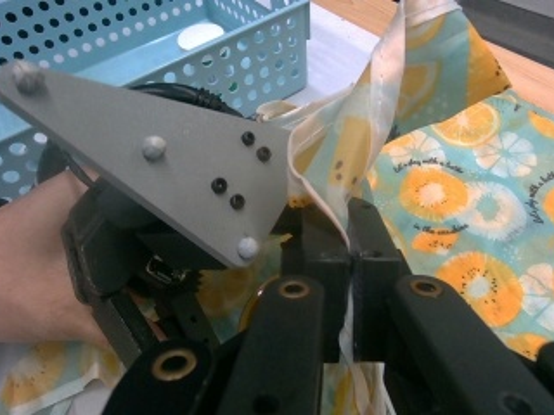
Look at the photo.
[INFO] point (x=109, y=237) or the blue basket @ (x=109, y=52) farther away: blue basket @ (x=109, y=52)
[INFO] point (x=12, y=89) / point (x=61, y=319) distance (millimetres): 118
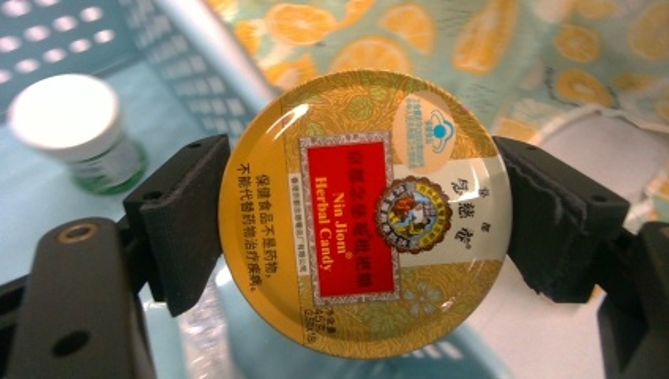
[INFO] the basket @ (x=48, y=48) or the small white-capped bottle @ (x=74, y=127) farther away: basket
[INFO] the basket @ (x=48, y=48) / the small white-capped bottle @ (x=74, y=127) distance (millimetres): 87
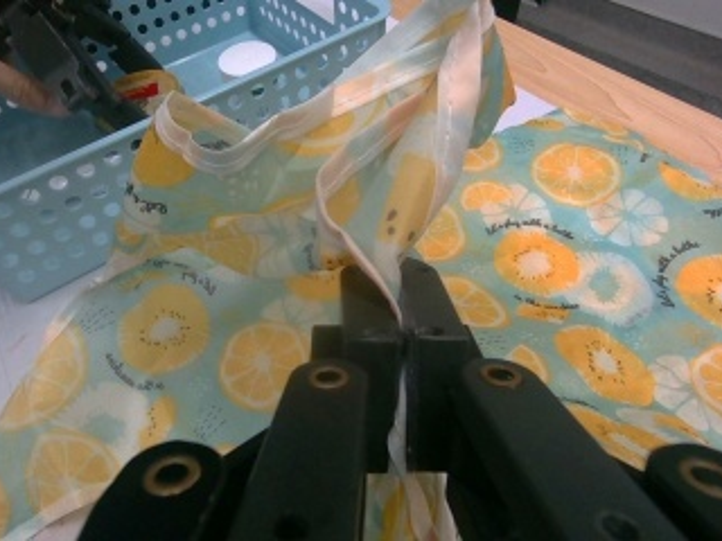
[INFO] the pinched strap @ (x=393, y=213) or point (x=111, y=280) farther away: point (x=111, y=280)
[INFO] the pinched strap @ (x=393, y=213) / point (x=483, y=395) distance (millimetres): 55
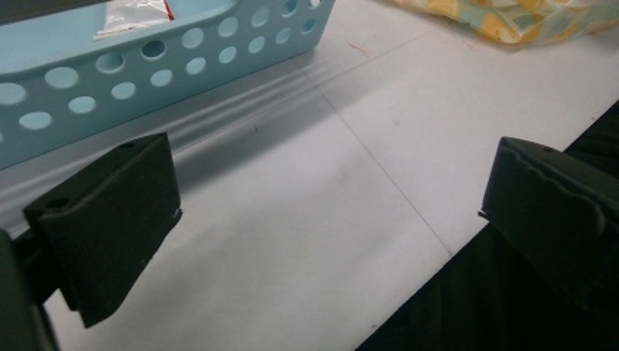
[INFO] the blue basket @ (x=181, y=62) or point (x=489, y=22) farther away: point (x=489, y=22)
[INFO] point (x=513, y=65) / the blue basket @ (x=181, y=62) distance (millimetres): 209
